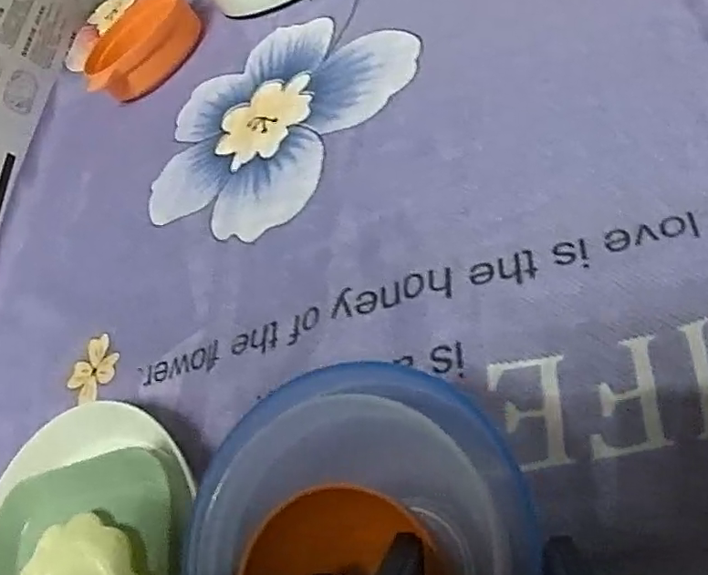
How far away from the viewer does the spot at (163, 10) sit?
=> 491 mm
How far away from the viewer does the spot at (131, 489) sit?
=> 260 mm
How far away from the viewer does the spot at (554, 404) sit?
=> 203 mm
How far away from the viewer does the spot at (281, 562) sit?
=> 155 mm
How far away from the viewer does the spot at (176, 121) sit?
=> 424 mm
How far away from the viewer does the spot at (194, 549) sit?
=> 167 mm
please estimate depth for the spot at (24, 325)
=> 399 mm
